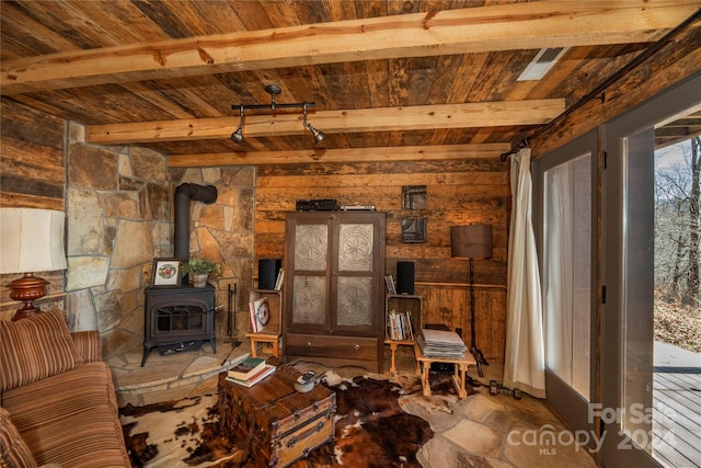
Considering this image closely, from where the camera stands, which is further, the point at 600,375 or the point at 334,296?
the point at 334,296

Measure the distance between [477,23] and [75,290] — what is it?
12.1 feet

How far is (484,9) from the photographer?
1216 millimetres

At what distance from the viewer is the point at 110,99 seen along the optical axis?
207 cm

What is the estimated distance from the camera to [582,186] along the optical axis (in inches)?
75.5

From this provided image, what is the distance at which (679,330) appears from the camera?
4.24 feet

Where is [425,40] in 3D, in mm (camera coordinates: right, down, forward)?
(348, -900, 1235)

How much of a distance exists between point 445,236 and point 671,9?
2220mm

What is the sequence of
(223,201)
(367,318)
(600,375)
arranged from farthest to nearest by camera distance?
1. (223,201)
2. (367,318)
3. (600,375)

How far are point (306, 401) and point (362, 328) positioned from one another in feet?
3.83

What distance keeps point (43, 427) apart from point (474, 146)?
383 cm

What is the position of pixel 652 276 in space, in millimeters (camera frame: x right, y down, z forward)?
(1595, 226, 1406)

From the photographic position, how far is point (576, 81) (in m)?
1.83

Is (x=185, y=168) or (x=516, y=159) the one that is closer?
(x=516, y=159)

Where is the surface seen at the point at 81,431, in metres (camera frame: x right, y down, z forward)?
(-1.30, 0.96, 1.29)

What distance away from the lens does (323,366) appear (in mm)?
2869

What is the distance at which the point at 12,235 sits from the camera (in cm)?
161

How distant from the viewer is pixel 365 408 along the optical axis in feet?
7.16

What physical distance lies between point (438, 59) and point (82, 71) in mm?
2062

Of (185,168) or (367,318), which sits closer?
(367,318)

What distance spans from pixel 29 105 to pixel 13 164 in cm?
50

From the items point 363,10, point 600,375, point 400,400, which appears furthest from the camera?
point 400,400

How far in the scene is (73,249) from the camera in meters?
2.47
